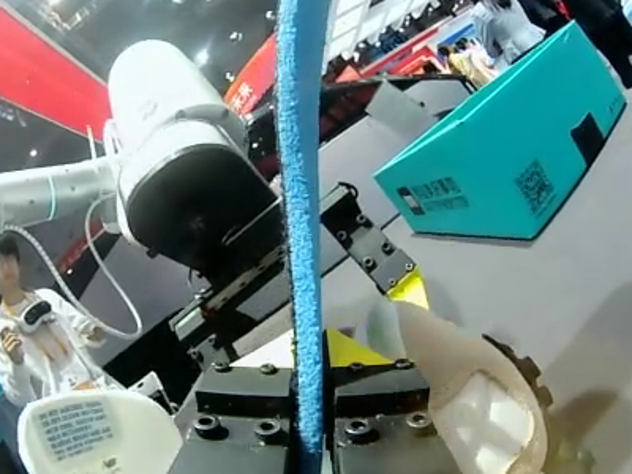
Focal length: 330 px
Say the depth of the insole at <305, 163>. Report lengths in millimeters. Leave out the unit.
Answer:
75
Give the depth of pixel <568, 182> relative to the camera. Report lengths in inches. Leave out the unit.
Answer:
11.2
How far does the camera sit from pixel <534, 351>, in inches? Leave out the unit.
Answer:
6.9
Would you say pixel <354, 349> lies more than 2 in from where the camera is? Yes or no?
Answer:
Yes
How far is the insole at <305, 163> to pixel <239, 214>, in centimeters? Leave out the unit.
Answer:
11.2
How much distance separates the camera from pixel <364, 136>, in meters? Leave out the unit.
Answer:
2.548
